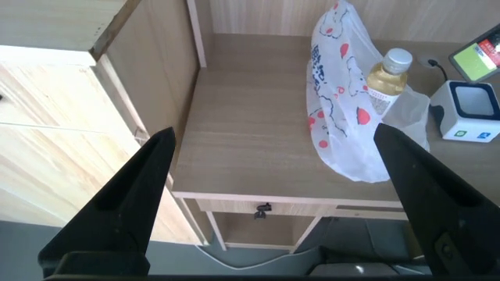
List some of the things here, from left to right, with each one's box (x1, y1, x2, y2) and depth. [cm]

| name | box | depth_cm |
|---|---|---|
| wooden cabinet | [0, 0, 212, 244] | 31.7 |
| wooden cabinet | [173, 0, 500, 251] | 50.6 |
| white plastic bag | [306, 0, 430, 183] | 46.0 |
| yellow liquid bottle | [366, 48, 412, 117] | 42.7 |

